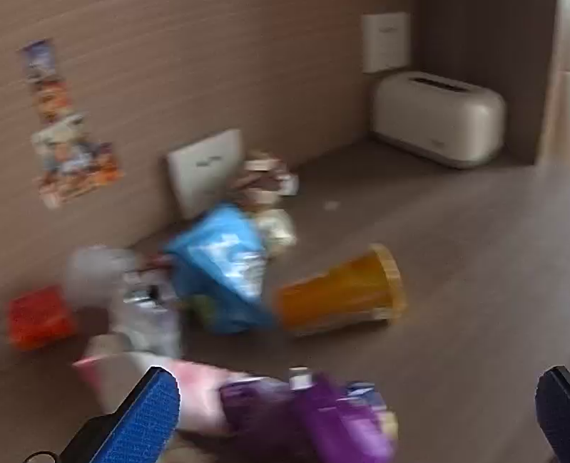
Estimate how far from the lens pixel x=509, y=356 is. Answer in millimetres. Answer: I'd say 290 mm.
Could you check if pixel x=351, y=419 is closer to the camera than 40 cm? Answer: yes
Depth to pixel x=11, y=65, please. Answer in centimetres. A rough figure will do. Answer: The depth is 32 cm.
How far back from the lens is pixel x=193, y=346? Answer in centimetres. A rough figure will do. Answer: Maybe 34 cm.
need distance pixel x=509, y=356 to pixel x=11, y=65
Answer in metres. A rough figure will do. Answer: About 0.49 m apart.
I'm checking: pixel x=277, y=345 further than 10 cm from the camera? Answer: yes
